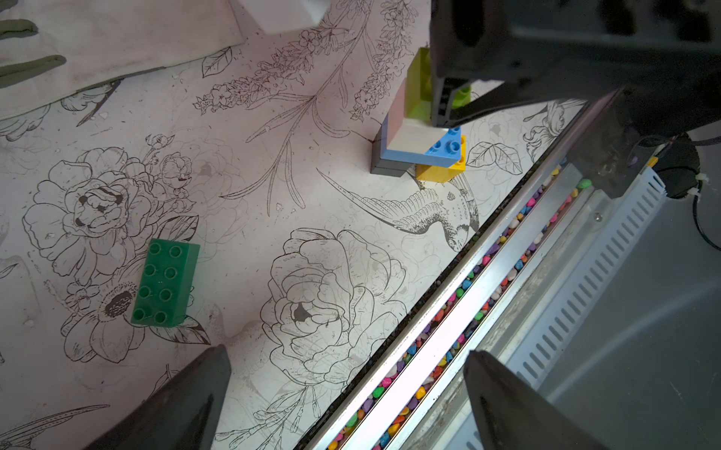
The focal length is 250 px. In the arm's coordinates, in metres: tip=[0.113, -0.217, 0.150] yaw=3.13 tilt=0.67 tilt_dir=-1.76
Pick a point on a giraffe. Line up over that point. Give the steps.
Giraffe: pixel (413, 139)
Where the gripper would land: (329, 309)
Error right in the picture ≈ 0.055 m
Error up in the picture ≈ 0.119 m
Picture right, in the arm's axes = (cos(yaw), sin(yaw)) = (cos(3.13), sin(3.13)) = (-1.000, 0.012)
Picture up, in the arm's axes = (-sin(yaw), cos(yaw)) = (-0.012, -1.000)
Move = error right × picture right + error up × picture up = 0.055 × (-1.000, 0.012) + 0.119 × (-0.012, -1.000) = (-0.056, -0.118) m
New position = tip + move = (0.113, -0.217) + (-0.056, -0.118) = (0.057, -0.335) m
Length of the move = √((-0.056)² + (-0.118)²) = 0.131 m
Lined up before moving (within 0.02 m)? 0.131 ≥ 0.02, so no
